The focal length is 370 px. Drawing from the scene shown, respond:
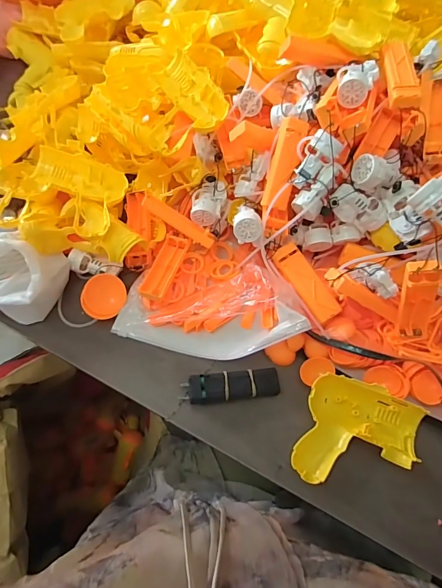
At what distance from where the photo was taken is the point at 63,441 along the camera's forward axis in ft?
3.26

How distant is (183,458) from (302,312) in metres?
0.28

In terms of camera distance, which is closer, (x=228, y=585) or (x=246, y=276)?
(x=228, y=585)

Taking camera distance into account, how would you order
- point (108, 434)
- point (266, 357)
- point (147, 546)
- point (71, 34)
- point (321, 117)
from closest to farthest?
point (147, 546)
point (321, 117)
point (266, 357)
point (71, 34)
point (108, 434)

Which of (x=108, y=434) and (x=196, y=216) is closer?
(x=196, y=216)

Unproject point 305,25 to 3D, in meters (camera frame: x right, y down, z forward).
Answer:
(0.115, -0.367, 0.501)

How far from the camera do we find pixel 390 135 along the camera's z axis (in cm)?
46.0

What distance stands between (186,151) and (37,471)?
0.88 meters

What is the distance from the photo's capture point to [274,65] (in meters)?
0.53

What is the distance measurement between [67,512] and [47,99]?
89.2cm

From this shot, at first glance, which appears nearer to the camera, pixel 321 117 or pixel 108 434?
pixel 321 117

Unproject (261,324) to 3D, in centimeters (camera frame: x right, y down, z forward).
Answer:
(5.4, 4.1, 50.4)

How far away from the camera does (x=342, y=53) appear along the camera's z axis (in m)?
0.47

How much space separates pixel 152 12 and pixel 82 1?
170 mm

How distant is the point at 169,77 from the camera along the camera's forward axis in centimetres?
52.1

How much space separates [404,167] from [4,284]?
537mm

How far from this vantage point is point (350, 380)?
445 mm

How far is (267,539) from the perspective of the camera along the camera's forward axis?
0.27m

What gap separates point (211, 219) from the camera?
515 mm

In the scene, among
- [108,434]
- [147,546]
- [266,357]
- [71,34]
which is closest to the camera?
[147,546]

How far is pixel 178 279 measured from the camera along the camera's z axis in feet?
1.71

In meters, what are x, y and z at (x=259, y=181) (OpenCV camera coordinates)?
(0.052, -0.153, 0.505)

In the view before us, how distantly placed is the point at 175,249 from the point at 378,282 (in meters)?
0.27
